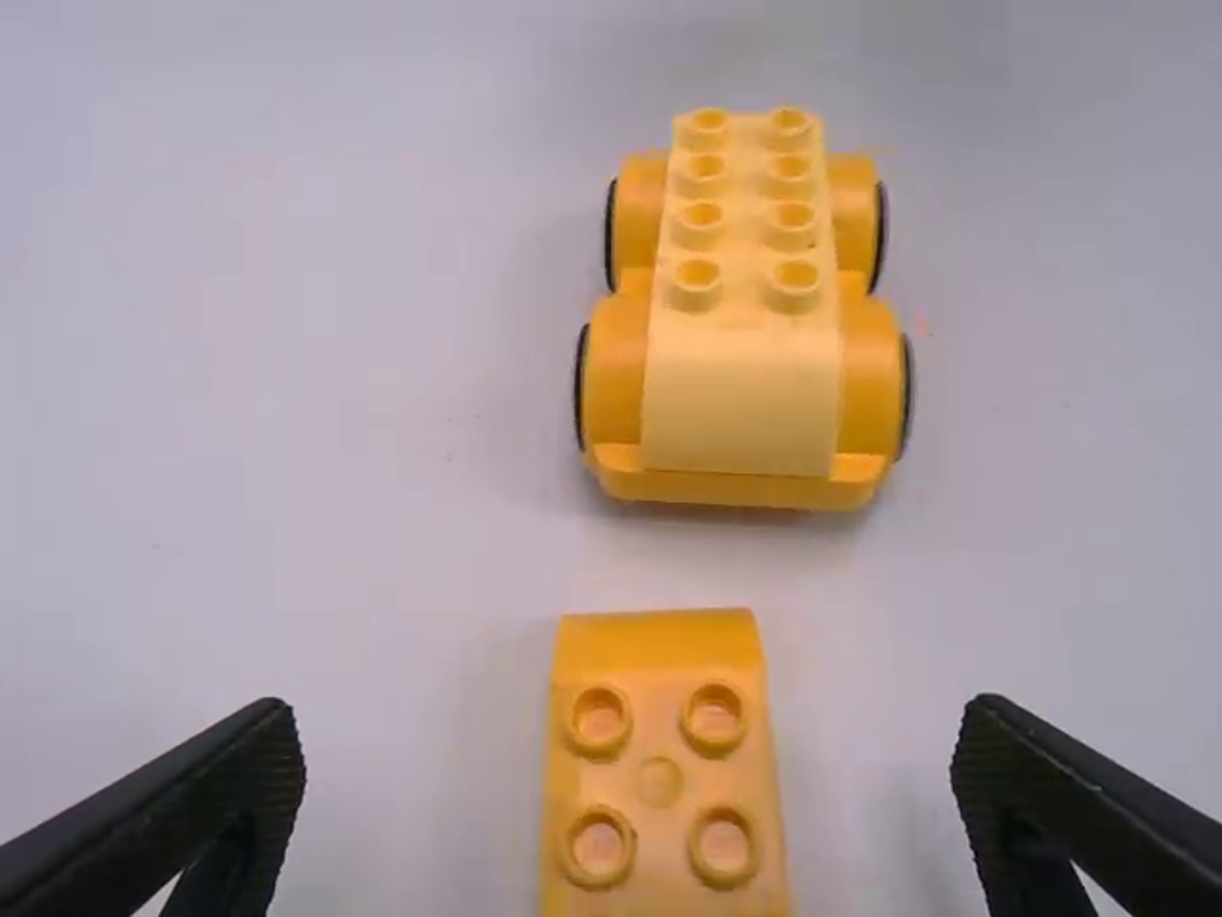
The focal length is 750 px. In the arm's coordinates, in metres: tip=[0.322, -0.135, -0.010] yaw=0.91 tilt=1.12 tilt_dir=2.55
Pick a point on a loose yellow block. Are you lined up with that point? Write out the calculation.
Loose yellow block: pixel (659, 767)
Where the gripper would land if it went straight down: (639, 756)
Error right in the picture ≈ 0.003 m
Error up in the picture ≈ -0.001 m
Picture right, in the arm's axes = (cos(yaw), sin(yaw)) = (cos(0.91), sin(0.91)) = (0.614, 0.790)
Picture up, in the arm's axes = (-sin(yaw), cos(yaw)) = (-0.790, 0.614)
Move = error right * picture right + error up * picture up = 0.003 * (0.614, 0.790) + (-0.001) * (-0.790, 0.614) = (0.003, 0.002) m
New position = tip + move = (0.322, -0.135) + (0.003, 0.002) = (0.325, -0.133) m
Distance to move = sqrt(0.003^2 + 0.002^2) = 0.004 m
Lined up (within 0.02 m)? 0.004 < 0.02, so yes
